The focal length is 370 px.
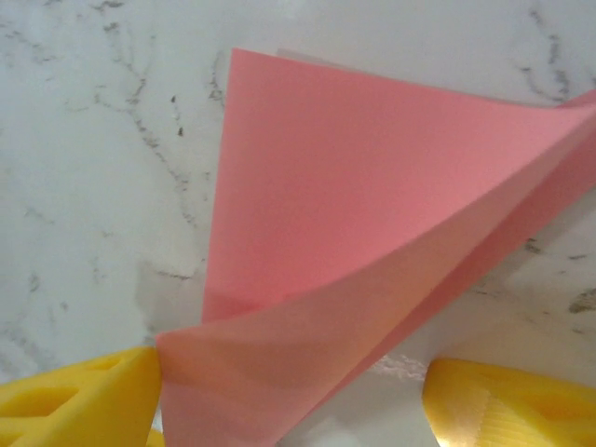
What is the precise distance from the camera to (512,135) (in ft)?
0.228

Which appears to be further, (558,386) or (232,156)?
(232,156)

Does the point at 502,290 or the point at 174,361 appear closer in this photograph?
the point at 502,290

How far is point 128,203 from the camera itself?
0.442 ft

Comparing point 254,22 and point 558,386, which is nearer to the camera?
point 558,386

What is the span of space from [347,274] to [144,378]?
54 mm

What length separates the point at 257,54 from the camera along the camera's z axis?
0.313 feet

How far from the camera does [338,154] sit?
8.6 centimetres

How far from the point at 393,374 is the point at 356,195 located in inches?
1.92

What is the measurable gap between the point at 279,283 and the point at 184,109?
61 mm

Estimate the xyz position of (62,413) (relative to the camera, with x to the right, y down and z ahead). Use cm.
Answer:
(-3.9, 3.1, 6.1)

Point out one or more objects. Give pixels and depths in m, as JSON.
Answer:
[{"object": "folded sheet", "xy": [317, 214], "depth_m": 0.092}]

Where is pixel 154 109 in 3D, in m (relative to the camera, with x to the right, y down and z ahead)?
(-0.047, -0.038, 0.119)

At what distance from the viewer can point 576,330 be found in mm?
74

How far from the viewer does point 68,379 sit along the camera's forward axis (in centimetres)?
7.2

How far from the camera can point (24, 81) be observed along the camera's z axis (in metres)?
0.152

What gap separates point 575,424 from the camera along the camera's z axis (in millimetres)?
60

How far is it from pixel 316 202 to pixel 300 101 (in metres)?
0.025
